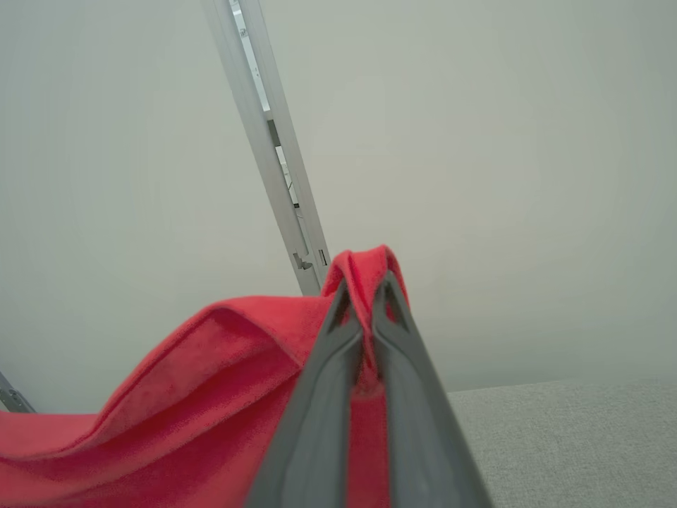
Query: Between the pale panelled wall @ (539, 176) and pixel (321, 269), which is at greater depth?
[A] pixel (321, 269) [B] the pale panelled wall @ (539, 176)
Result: A
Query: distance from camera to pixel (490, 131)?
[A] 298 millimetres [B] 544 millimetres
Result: B
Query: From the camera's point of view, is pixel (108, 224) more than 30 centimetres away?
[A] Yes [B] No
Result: A
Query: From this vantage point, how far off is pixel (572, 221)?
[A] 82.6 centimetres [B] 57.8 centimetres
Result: B
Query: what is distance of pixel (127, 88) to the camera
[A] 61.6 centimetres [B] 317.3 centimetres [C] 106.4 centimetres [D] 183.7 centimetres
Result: A
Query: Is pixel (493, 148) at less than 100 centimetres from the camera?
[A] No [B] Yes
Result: B
